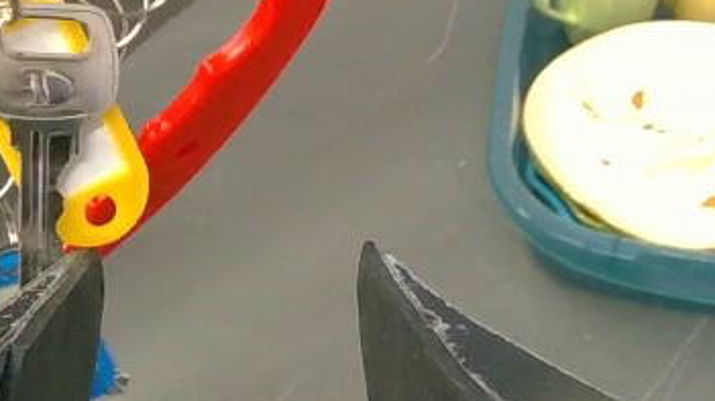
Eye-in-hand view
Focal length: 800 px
Vertical direction in the photo, the red clip at column 235, row 78 to the yellow-headed key at column 102, row 186: down.
To avoid the yellow-headed key at column 102, row 186, the gripper should sidestep right.
Which way the red clip at column 235, row 78 moves to reach the yellow-headed key at column 102, row 186, left or right in the image: left.
